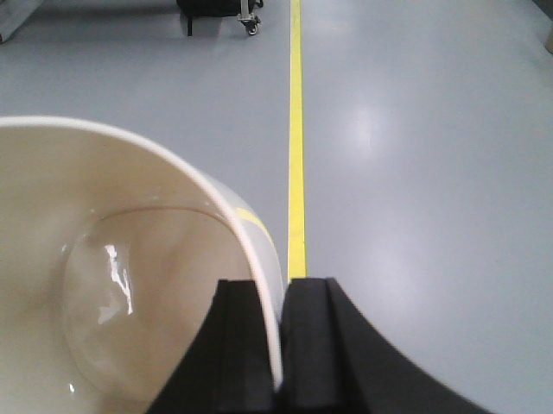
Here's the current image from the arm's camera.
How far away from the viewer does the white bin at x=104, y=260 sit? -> I'd estimate 18.8 centimeters.
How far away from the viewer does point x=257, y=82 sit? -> I'd estimate 195.8 centimeters.
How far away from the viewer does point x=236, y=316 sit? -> I'd estimate 9.9 centimeters.
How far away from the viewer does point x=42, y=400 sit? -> I'd estimate 16.6 centimeters.
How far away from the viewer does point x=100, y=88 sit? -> I'd estimate 196.5 centimeters.
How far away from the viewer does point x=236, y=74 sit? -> I'd estimate 203.2 centimeters.
